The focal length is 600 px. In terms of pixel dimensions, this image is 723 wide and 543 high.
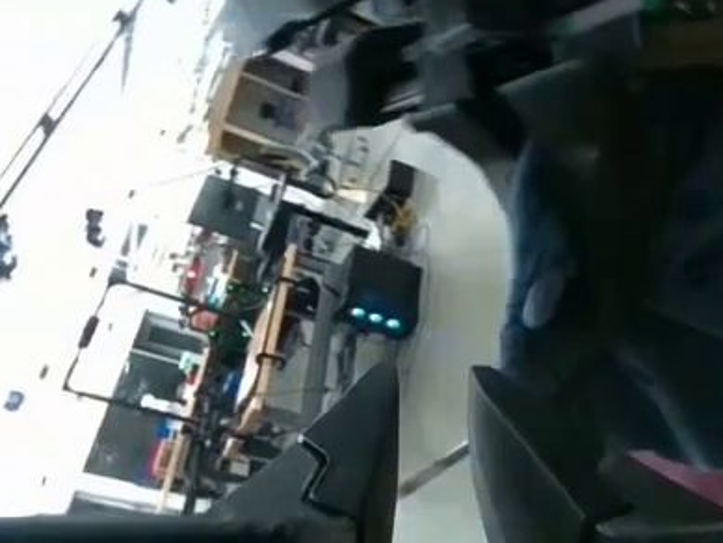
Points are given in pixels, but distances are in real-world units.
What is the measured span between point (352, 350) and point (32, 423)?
2.226 meters

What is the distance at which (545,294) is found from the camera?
0.143m

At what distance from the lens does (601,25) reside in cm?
12.0

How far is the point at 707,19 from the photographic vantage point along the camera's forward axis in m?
0.123

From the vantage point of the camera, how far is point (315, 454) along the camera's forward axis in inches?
2.71

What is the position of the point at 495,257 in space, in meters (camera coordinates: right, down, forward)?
(0.652, -0.066, 2.906)

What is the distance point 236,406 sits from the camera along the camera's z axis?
11.452 feet

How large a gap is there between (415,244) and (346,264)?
0.623 meters

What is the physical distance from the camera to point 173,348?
4139 mm

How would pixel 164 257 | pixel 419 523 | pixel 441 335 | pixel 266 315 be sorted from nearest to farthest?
1. pixel 419 523
2. pixel 441 335
3. pixel 266 315
4. pixel 164 257

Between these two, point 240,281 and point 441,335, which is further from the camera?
point 240,281

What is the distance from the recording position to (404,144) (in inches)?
197.04

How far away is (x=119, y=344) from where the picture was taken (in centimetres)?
406.3

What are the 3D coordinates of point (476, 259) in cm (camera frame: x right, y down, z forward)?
(60.0, -6.1, 310.5)

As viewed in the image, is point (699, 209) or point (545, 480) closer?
point (545, 480)

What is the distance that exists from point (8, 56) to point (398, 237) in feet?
8.370

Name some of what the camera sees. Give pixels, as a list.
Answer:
- blue cloth (722, 231)

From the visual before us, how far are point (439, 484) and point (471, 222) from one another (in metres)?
1.403
